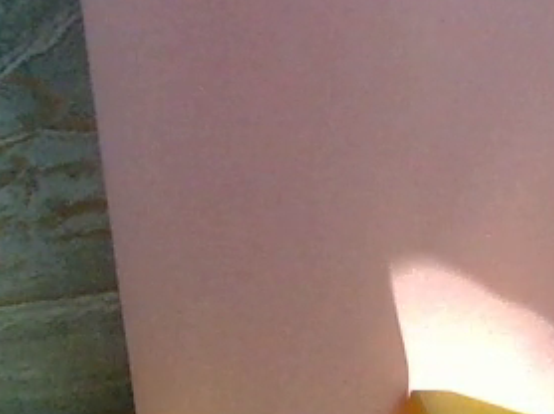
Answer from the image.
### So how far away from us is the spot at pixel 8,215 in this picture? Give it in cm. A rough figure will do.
7 centimetres

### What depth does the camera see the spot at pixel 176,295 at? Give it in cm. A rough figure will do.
8 centimetres

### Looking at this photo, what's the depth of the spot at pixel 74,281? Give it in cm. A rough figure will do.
8 centimetres

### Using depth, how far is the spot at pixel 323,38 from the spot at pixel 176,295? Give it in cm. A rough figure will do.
3 centimetres

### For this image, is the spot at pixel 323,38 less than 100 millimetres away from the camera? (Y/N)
Y

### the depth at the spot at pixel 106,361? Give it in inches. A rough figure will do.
3 inches

